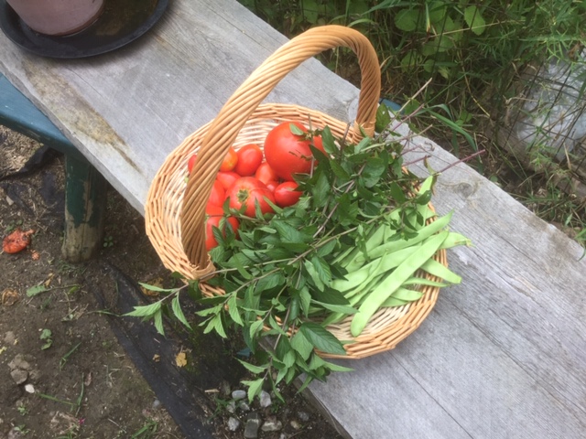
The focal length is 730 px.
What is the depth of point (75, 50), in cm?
124.1
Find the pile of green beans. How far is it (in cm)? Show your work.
Pixel: (394, 266)
Edge pixels: (324, 321), (450, 219)
Span in the image = √((450 - 324)² + (321 - 219)²) = 162 px
True span ≈ 21.2 cm
Depth = focal length × true span / span in the image = 730 × 21.2 / 162 = 95.5 cm
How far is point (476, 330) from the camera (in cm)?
99.8
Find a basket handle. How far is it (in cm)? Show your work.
Pixel: (248, 106)
Edge pixels: (180, 225), (356, 31)
Span in the image = √((356 - 180)² + (225 - 31)²) = 262 px
True span ≈ 29.5 cm
Depth = focal length × true span / span in the image = 730 × 29.5 / 262 = 82.2 cm
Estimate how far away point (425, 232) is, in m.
0.961
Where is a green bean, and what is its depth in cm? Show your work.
Pixel: (395, 282)
Edge pixels: (350, 330), (444, 231)
Span in the image = √((444 - 350)² + (330 - 231)²) = 137 px
True span ≈ 17.6 cm
Depth = focal length × true span / span in the image = 730 × 17.6 / 137 = 93.8 cm
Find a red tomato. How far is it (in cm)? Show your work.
Pixel: (287, 151)
Edge pixels: (280, 123), (292, 179)
Span in the image = √((292 - 280)² + (179 - 123)²) = 57 px
True span ≈ 7.7 cm
Depth = focal length × true span / span in the image = 730 × 7.7 / 57 = 98.6 cm
